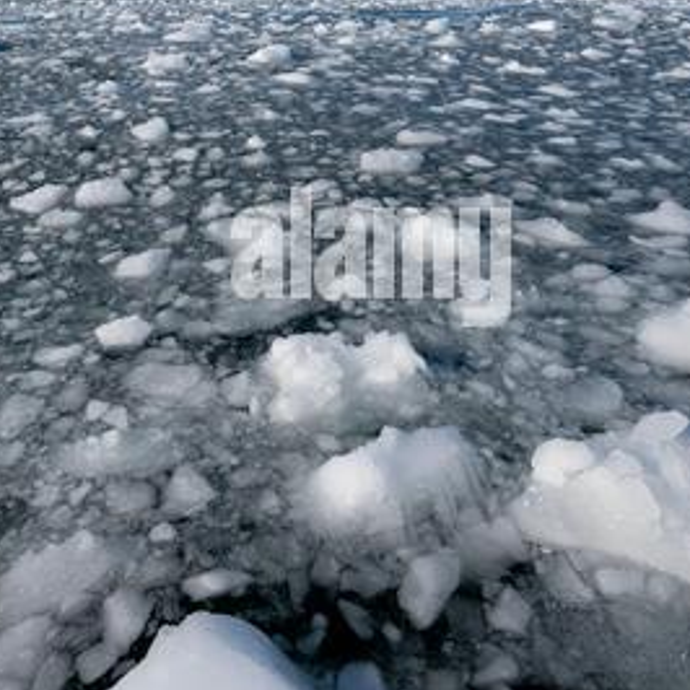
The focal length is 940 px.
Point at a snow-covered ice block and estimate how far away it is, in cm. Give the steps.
Pixel: (392, 486)
Endpoints: (302, 512), (478, 463)
Size in the image = √((478 - 302)² + (512 - 463)²) = 183 px
Actual size ≈ 80.0 cm
Distance from the camera = focal length × actual size / size in the image = 940 × 80.0 / 183 = 410.9 cm
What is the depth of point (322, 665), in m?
3.379
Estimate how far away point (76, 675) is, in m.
3.356
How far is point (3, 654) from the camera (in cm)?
342.9
